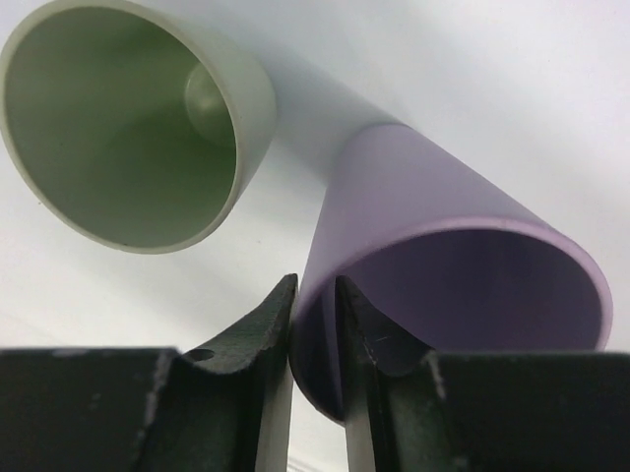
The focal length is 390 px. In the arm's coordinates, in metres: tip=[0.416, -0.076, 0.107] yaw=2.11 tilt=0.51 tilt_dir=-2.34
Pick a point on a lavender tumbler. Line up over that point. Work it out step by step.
Lavender tumbler: pixel (467, 269)
Where the gripper would land: (338, 212)
Offset right in the picture ≈ 0.066 m
Offset up in the picture ≈ -0.011 m
Picture right, in the arm's axes = (cos(yaw), sin(yaw)) = (cos(2.11), sin(2.11)) = (-0.513, 0.858)
Picture up, in the arm's axes = (-sin(yaw), cos(yaw)) = (-0.858, -0.513)
Move = offset right × picture right + offset up × picture up = 0.066 × (-0.513, 0.858) + (-0.011) × (-0.858, -0.513) = (-0.024, 0.062) m
New position = tip + move = (0.416, -0.076) + (-0.024, 0.062) = (0.392, -0.014) m
Length of the move = √((-0.024)² + 0.062²) = 0.066 m
Lined up to begin with (within 0.02 m)? 0.066 ≥ 0.02, so no
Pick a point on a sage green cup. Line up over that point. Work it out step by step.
Sage green cup: pixel (139, 115)
Where the gripper would land: (338, 212)
Offset right in the picture ≈ -0.083 m
Offset up in the picture ≈ 0.059 m
Picture right, in the arm's axes = (cos(yaw), sin(yaw)) = (cos(2.11), sin(2.11)) = (-0.513, 0.858)
Picture up, in the arm's axes = (-sin(yaw), cos(yaw)) = (-0.858, -0.513)
Move = offset right × picture right + offset up × picture up = -0.083 × (-0.513, 0.858) + 0.059 × (-0.858, -0.513) = (-0.008, -0.101) m
New position = tip + move = (0.416, -0.076) + (-0.008, -0.101) = (0.408, -0.177) m
Length of the move = √((-0.008)² + (-0.101)²) = 0.101 m
Lined up to begin with (within 0.02 m)? 0.101 ≥ 0.02, so no
